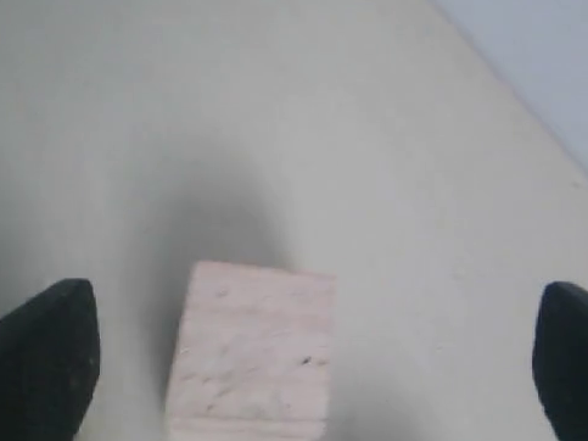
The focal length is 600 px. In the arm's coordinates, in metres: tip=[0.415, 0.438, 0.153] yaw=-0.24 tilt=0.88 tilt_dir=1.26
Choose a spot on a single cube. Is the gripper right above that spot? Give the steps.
Single cube: at (251, 369)
Where the gripper would land: (277, 403)
Gap right in the picture ≈ -0.011 m
Gap up in the picture ≈ 0.011 m
Picture right, in the arm's axes = (cos(yaw), sin(yaw)) = (cos(-0.24), sin(-0.24)) = (0.971, -0.238)
Picture up, in the arm's axes = (-sin(yaw), cos(yaw)) = (0.238, 0.971)
Move = gap right × picture right + gap up × picture up = -0.011 × (0.971, -0.238) + 0.011 × (0.238, 0.971) = (-0.008, 0.013) m
Target = tip + move = (0.415, 0.438) + (-0.008, 0.013) = (0.407, 0.451) m
Length of the move = √((-0.008)² + 0.013²) = 0.015 m
Lined up (within 0.02 m)? 0.015 < 0.02, so yes
